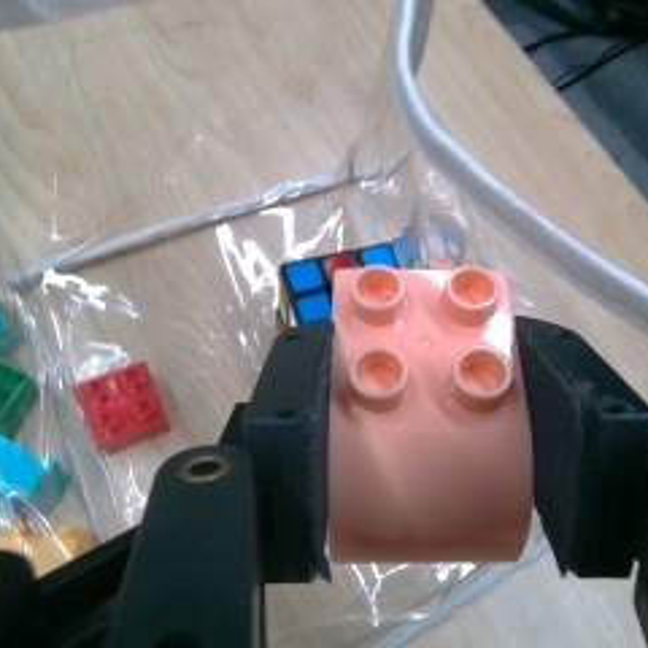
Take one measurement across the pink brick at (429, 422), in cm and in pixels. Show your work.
True span ≈ 5.1 cm
Endpoints: (429, 271), (429, 560)
Span in pixels = 560 - 271 = 289 px
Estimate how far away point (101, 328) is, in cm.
30.0
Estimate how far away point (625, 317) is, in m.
0.119
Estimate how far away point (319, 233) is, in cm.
34.9
